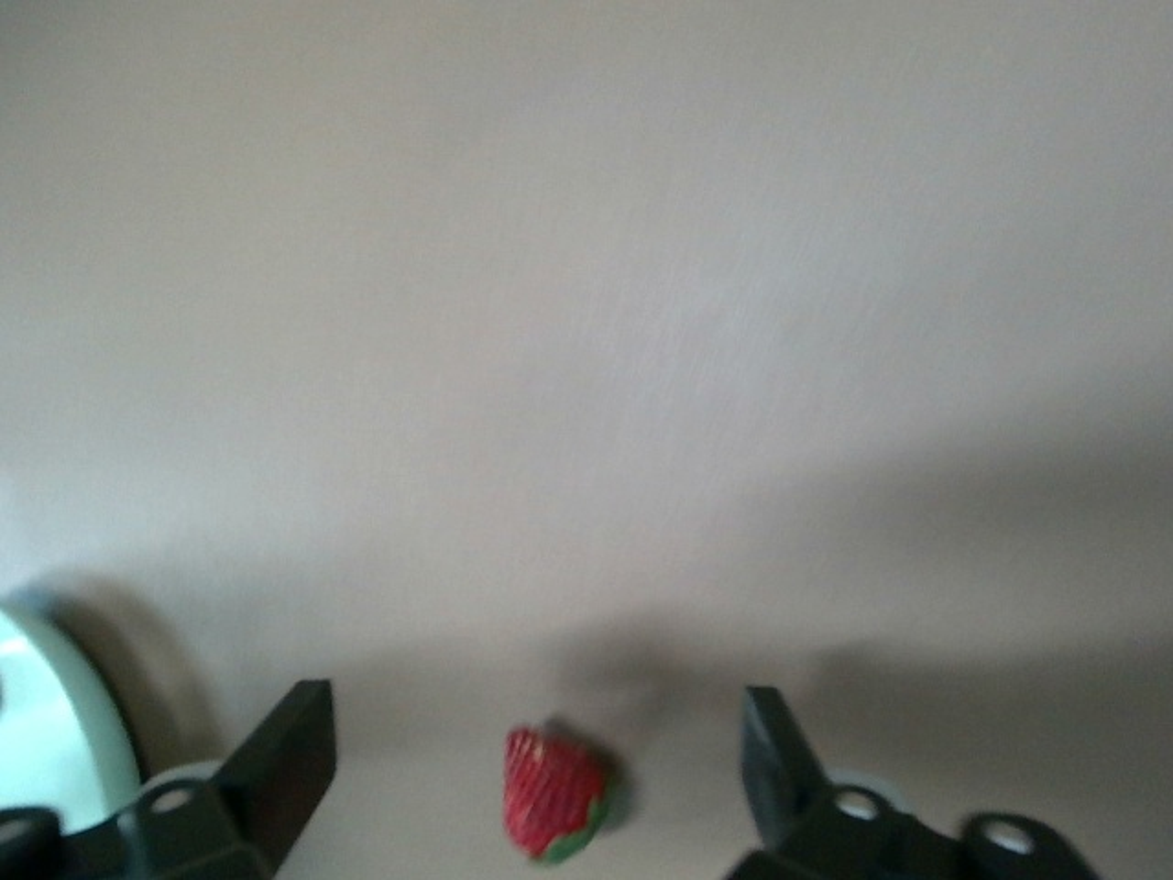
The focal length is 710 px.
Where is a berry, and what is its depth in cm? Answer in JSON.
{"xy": [552, 792], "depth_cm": 19.8}
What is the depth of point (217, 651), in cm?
28.8
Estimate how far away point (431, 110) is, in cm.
22.8
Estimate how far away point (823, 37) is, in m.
0.18
